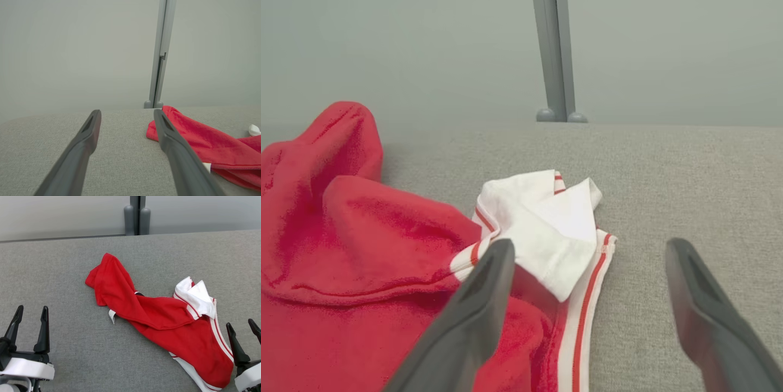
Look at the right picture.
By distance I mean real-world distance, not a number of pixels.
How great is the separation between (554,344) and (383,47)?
2.496 feet

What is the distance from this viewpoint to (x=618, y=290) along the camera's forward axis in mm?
209

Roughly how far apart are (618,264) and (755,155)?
192 millimetres

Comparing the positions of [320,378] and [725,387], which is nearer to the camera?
[725,387]

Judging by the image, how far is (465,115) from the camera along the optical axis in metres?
0.817

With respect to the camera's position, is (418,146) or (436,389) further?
(418,146)

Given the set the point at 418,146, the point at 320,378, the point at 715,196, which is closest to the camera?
the point at 320,378

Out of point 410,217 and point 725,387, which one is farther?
point 410,217

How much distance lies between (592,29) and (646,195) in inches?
17.57

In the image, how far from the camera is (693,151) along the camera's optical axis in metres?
0.332

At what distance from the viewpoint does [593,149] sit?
0.357 meters

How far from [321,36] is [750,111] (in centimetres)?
83.2

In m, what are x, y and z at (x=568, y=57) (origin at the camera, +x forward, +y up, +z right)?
(0.673, 0.247, 0.082)

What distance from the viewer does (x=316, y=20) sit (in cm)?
79.4

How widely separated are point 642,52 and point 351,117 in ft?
1.551

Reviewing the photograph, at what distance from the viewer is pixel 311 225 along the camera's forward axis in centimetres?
23.4

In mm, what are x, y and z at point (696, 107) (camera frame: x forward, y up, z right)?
(646, 161, 313)

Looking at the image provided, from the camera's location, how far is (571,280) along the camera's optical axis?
0.182 metres

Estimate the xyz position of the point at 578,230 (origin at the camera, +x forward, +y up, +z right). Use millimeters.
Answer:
(217, -20, 33)

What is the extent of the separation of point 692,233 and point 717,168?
9.3cm

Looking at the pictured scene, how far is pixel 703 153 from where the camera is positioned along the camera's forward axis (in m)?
0.327

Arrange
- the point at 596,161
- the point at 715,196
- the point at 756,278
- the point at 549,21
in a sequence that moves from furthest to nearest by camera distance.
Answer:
1. the point at 549,21
2. the point at 596,161
3. the point at 715,196
4. the point at 756,278

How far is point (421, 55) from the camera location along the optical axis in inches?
30.39
